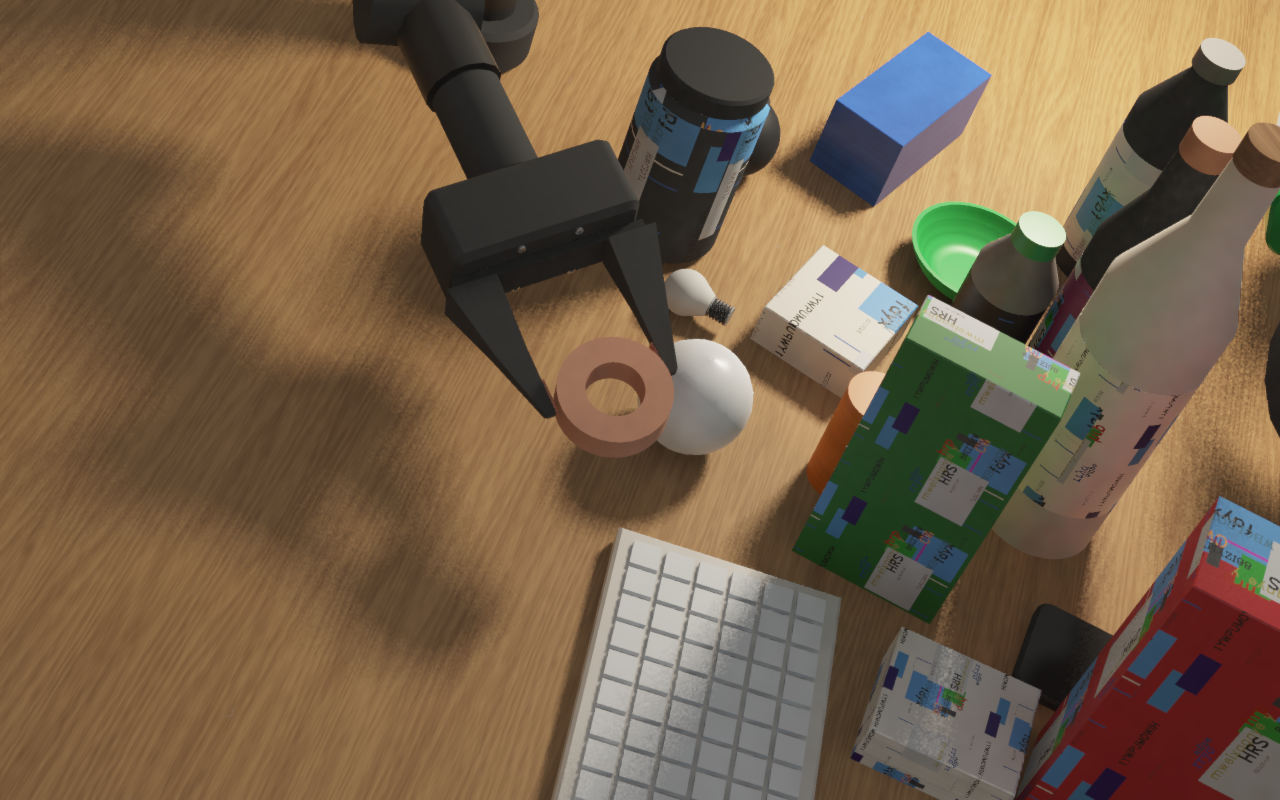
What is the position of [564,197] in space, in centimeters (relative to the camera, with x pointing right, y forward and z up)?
(-4.1, 111.8, 11.0)

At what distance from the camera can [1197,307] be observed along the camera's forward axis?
107.8cm

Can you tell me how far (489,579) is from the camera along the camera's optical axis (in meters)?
1.102

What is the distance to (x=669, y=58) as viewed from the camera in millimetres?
1213

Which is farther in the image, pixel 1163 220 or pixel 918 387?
pixel 1163 220

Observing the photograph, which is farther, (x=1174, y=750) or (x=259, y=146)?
(x=259, y=146)

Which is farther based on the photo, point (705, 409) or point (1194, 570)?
point (705, 409)

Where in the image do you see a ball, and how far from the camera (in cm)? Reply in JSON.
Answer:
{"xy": [706, 398], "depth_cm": 115.1}

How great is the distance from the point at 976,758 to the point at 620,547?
220 mm

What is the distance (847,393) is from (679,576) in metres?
0.146

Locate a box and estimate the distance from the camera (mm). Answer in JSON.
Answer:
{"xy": [935, 459], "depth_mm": 1084}

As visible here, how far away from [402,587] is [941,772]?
0.297 metres

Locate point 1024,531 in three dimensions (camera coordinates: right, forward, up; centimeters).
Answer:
(22.6, 120.9, -7.7)

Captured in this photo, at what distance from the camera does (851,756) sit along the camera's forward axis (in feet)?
3.562

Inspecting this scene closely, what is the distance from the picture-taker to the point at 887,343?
4.156ft

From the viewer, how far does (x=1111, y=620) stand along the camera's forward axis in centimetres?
120.3

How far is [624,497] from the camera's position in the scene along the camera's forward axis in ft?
3.822

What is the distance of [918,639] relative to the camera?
1.114 m
